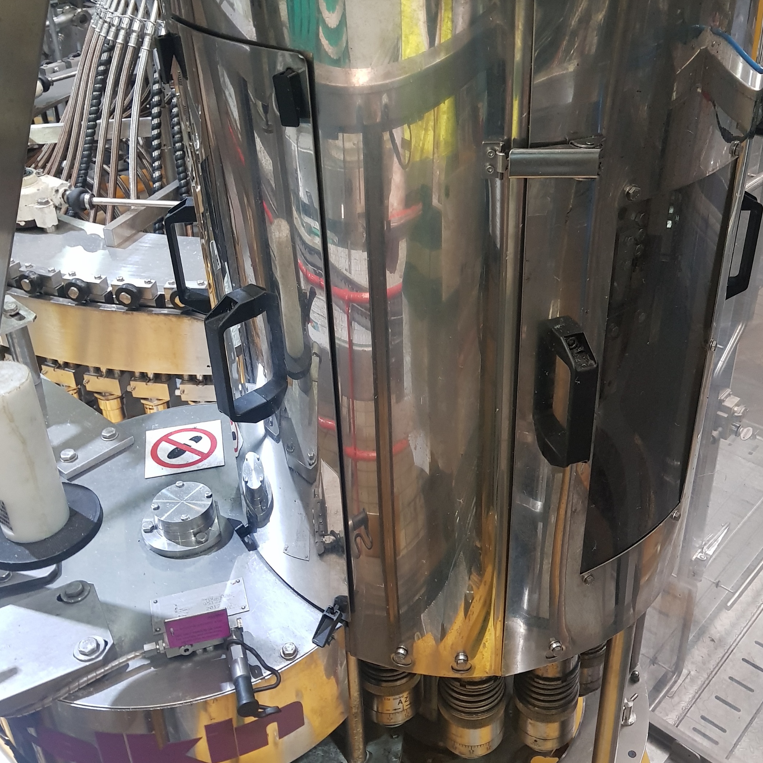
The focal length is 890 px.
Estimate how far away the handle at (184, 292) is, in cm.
99.9
